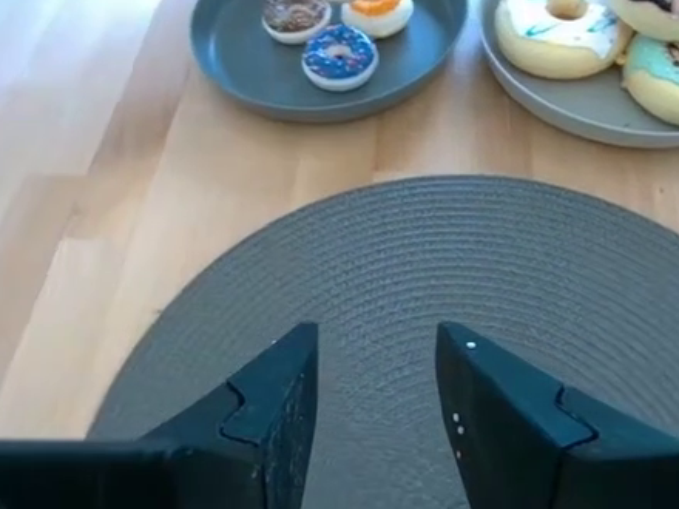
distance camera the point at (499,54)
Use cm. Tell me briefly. Looks like 33.6 centimetres.
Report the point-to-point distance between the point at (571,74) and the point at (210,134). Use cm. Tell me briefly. Roughly 23.6 centimetres.
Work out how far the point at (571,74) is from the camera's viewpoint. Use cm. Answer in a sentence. It's about 31.4 centimetres away.
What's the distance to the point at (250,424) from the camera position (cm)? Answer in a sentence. The point at (250,424) sits about 6.2 centimetres away.
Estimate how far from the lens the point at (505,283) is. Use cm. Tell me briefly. 26.4 centimetres or so.
